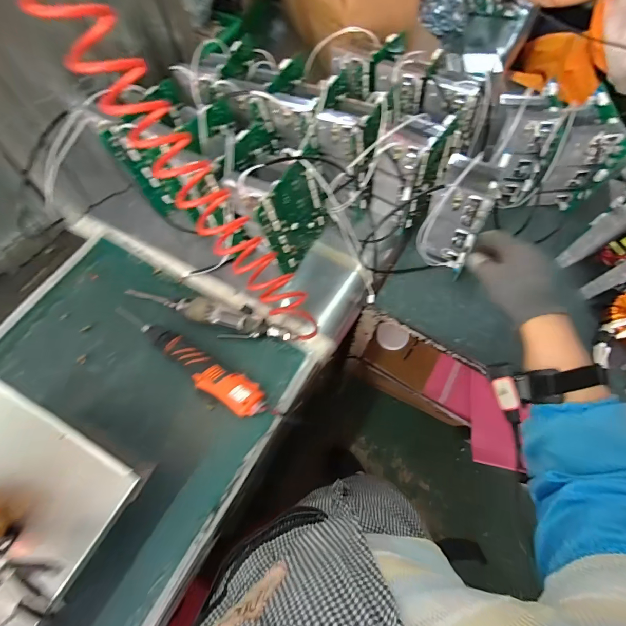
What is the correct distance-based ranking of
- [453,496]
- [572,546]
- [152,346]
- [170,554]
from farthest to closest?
[453,496]
[152,346]
[170,554]
[572,546]

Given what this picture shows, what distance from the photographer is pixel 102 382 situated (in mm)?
580

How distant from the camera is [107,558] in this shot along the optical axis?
1.640 ft

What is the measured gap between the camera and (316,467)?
1.14 meters

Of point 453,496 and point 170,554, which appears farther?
point 453,496

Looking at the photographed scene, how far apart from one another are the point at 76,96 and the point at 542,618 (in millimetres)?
837

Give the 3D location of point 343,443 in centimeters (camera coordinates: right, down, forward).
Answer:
(11.8, 46.6, 120.2)

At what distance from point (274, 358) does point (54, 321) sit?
0.39 metres

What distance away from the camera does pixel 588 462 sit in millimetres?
298

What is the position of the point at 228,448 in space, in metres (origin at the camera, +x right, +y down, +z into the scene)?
(-0.126, 0.209, 0.536)

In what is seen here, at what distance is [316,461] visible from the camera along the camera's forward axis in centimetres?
114.5

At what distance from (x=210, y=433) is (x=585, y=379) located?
1.664 feet

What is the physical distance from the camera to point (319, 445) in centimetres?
116.6

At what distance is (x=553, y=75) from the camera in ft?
3.10

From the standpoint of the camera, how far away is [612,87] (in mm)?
869

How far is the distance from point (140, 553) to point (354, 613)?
413 millimetres

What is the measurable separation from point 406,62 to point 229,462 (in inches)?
28.28

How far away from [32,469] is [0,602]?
171 millimetres

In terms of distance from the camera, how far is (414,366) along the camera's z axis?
3.237ft

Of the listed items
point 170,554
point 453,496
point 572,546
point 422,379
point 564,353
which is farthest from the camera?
point 453,496

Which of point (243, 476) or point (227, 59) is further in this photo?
point (227, 59)

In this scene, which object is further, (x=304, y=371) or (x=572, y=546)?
(x=304, y=371)

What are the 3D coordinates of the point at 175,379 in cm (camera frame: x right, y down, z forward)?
(-21.3, 10.5, 55.5)
